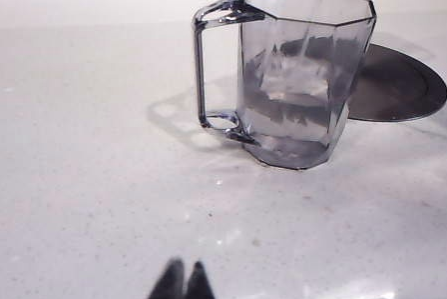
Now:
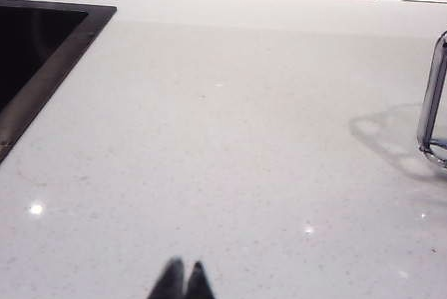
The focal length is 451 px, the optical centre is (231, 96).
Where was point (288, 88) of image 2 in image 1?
[88, 83]
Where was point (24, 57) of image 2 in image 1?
out of view
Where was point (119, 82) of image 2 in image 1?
out of view
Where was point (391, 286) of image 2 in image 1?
[165, 258]
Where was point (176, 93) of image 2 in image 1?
out of view
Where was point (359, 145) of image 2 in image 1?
[154, 129]
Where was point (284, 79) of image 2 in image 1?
[85, 74]
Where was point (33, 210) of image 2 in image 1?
out of view
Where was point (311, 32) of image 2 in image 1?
[120, 23]
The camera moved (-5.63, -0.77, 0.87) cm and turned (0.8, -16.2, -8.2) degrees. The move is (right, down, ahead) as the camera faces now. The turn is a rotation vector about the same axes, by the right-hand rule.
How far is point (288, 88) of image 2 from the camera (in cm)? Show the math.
Same point in image 1: (88, 83)
Lens distortion: small
Without the rotation = (88, 83) rotated by (-0.8, 16.2, 8.2) degrees = (222, 79)
Disparity in x = 222 - 288 = -66 px
Pixels from centre = 222 - 231 = -9 px
Depth = (focal length * move right - pixels from centre * move ahead) / disparity = (451 * (-5.63) - (-9) * 0.87) / (-66) = (-2539.13 - (-7.83)) / (-66) = -2531.3 / (-66) = 38.4 cm
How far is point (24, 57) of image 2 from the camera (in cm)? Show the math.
Same point in image 1: out of view, so can't triangulate
Depth by eye ≈ 41.3 cm
